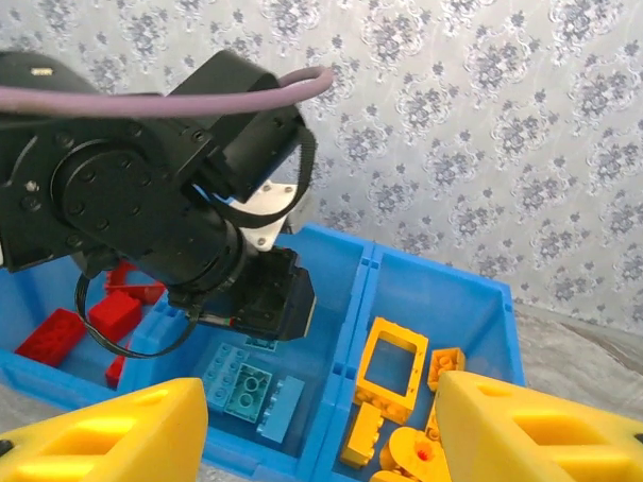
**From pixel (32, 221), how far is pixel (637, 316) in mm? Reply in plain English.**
approx 741 mm

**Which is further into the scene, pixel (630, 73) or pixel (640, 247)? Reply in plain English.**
The farther one is pixel (640, 247).

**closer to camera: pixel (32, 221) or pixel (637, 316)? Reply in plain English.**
The closer one is pixel (32, 221).

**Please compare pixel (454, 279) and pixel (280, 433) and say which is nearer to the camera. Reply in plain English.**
Pixel (280, 433).

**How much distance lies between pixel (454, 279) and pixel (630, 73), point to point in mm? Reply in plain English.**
They're about 280 mm apart.

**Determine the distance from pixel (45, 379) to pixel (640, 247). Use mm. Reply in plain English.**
Straight line: 681 mm.

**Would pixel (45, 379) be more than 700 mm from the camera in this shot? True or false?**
False

